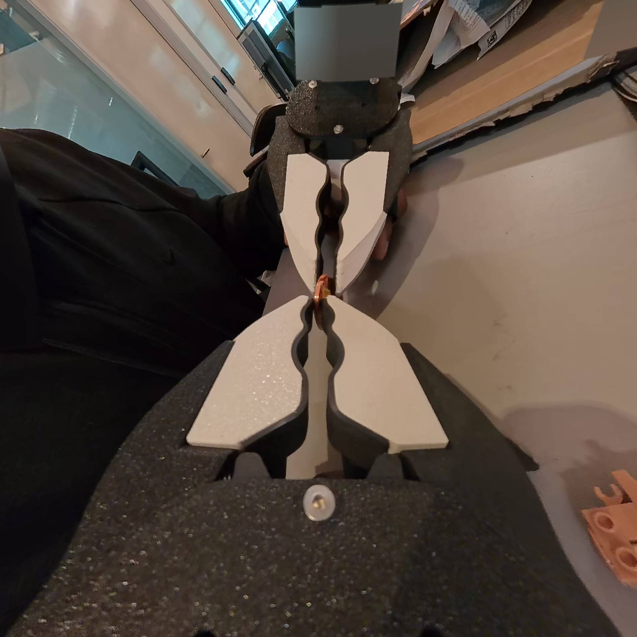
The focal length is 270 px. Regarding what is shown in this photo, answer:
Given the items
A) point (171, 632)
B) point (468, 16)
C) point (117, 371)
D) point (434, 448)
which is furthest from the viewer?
point (468, 16)

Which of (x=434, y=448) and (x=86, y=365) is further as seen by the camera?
(x=86, y=365)

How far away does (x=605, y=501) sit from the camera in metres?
0.083

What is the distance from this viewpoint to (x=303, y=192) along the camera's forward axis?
0.166m

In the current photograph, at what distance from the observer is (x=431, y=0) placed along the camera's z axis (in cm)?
22.4

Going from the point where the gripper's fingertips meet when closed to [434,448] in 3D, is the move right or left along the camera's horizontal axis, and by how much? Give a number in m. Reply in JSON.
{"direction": "right", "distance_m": 0.028}

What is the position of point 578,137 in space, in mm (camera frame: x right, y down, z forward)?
(162, -113, 166)

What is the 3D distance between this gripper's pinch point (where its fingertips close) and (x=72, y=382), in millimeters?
182

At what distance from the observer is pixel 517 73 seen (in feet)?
0.759

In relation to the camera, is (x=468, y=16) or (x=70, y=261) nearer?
(x=70, y=261)

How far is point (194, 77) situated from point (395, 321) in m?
3.366

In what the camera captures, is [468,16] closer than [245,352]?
No

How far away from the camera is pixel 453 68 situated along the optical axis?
1.027ft

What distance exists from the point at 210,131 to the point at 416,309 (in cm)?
298.9

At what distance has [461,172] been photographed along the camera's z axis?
0.719 ft

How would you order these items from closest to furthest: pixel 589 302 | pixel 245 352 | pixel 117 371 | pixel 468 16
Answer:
pixel 245 352 < pixel 589 302 < pixel 117 371 < pixel 468 16

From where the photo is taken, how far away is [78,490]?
167 mm

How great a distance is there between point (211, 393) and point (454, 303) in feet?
0.486

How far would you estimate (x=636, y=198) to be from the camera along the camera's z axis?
0.130m

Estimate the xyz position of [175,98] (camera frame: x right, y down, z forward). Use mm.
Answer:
(-1179, -1818, 2207)

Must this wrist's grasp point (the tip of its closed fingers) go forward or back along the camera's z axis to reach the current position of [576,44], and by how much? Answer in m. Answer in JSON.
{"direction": "forward", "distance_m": 0.059}

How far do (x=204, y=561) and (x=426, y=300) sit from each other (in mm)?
172

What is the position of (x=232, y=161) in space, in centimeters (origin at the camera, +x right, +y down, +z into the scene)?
(-81.5, -149.3, 254.1)

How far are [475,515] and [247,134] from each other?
3464 mm

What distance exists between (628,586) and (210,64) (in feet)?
11.876

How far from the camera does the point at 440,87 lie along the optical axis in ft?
1.020

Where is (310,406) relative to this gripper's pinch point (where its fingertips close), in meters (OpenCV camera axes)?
(-0.006, 0.075, 0.054)
